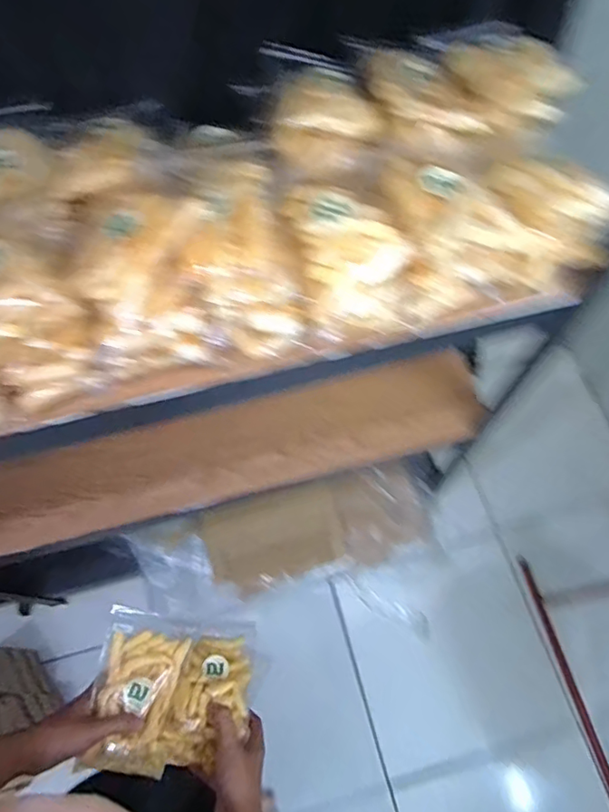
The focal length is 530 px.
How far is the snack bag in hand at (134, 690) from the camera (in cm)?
56.4
